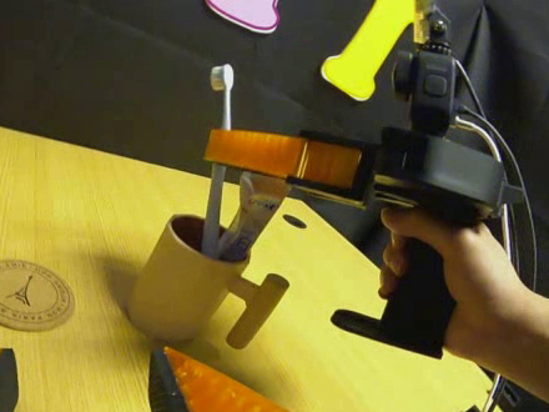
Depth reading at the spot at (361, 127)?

Approx. 35.4 inches.

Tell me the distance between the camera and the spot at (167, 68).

Approx. 23.5 inches.

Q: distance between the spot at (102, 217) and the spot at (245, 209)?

Approx. 9.0 inches.

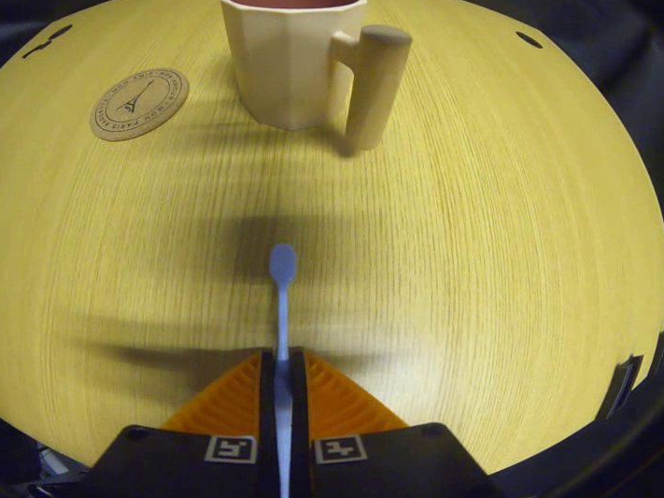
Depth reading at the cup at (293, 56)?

Approx. 4.6 inches.

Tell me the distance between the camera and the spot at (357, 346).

Approx. 6.0 inches.

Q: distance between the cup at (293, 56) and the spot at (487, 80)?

Approx. 8.8 inches.

